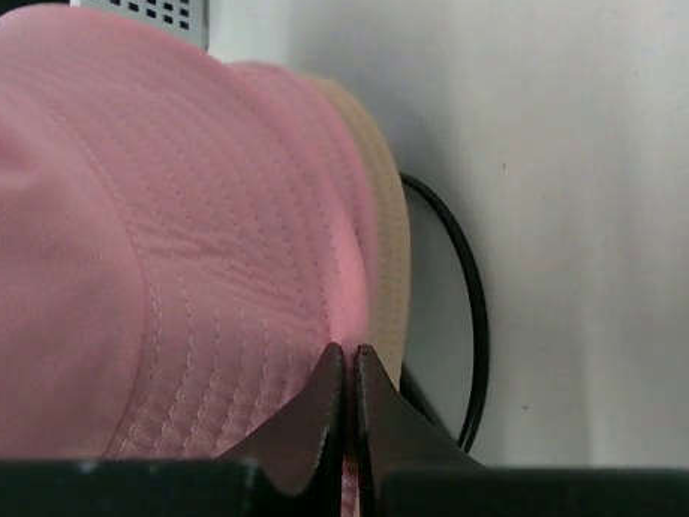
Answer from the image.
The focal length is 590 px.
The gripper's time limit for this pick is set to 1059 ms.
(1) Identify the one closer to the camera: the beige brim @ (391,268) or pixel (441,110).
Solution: the beige brim @ (391,268)
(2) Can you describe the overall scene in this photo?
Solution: A pink hat with rows of stitching on its brim fills the left side, with a beige edge showing beyond it. A dark two-fingered gripper reaches in from the bottom, and a black cable curves across a pale surface. Part of a light grey object with small holes shows at the top left.
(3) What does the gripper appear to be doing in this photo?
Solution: It seems to be grasping or about to grasp the edge of a pink fabric hat.
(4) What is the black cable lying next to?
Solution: The black cable lies on the pale surface next to the beige edge beside the pink hat.
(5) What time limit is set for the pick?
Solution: 1059 ms
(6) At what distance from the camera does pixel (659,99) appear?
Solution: 143 millimeters
